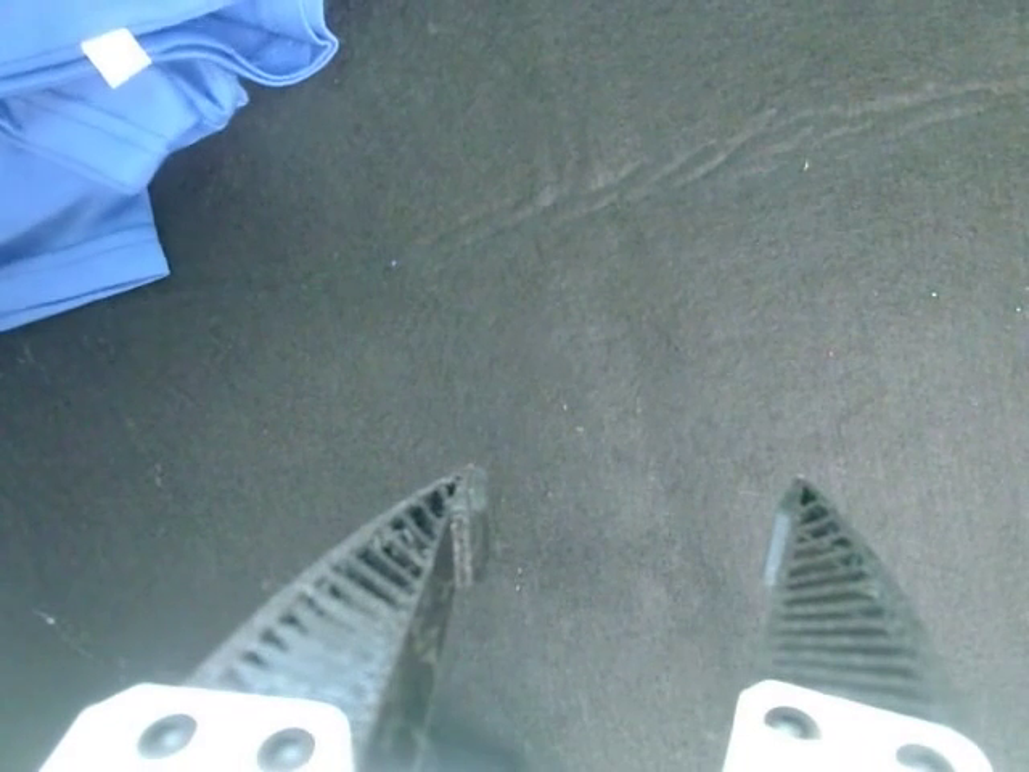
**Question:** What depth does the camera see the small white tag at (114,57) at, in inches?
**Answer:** 8.2 in

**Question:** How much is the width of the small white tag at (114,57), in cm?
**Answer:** 1.4 cm

